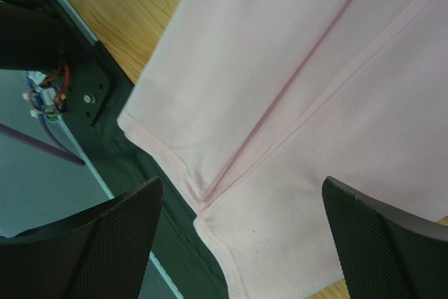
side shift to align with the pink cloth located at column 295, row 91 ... 3.5 cm right
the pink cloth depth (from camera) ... 18.4 cm
